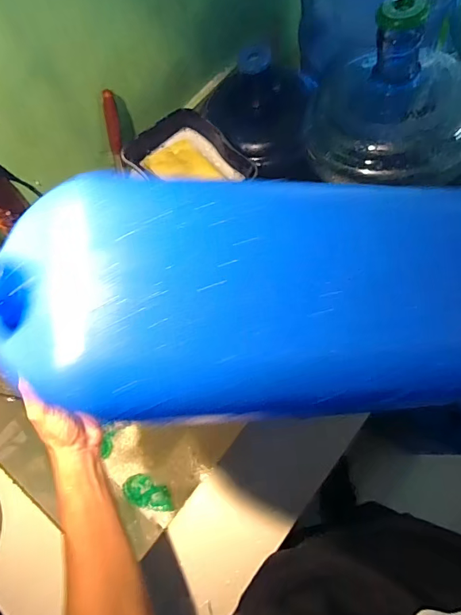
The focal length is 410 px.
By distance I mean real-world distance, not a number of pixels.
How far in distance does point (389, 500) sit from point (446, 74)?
4.974 feet

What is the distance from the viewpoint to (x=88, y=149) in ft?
2.296

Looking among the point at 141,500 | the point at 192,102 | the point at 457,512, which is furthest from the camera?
the point at 457,512

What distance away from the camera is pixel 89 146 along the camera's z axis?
0.699 m

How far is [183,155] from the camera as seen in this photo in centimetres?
74.7

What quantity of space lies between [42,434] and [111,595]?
0.171 metres

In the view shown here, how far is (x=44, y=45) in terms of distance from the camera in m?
0.539

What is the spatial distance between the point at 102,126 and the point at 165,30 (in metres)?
0.191

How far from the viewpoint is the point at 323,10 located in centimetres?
70.0

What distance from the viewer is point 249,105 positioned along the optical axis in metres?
0.770

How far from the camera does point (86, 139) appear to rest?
0.687m

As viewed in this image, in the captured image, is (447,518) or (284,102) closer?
(284,102)

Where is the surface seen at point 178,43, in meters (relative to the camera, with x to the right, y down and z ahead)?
(-0.093, -0.470, 0.732)

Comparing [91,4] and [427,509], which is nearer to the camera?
[91,4]

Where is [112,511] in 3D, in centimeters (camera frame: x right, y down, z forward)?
(-12.5, 21.7, 43.6)

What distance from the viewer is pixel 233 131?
0.793 metres

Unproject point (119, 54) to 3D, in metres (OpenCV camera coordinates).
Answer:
(-0.170, -0.389, 0.631)

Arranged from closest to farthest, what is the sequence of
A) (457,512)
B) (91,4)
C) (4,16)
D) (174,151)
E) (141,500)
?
(4,16), (91,4), (174,151), (141,500), (457,512)

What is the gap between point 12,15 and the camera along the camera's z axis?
1.600 feet

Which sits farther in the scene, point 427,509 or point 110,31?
point 427,509

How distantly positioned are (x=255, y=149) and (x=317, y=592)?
65.7 cm

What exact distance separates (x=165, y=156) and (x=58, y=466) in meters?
0.545

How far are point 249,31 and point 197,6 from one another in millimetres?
173
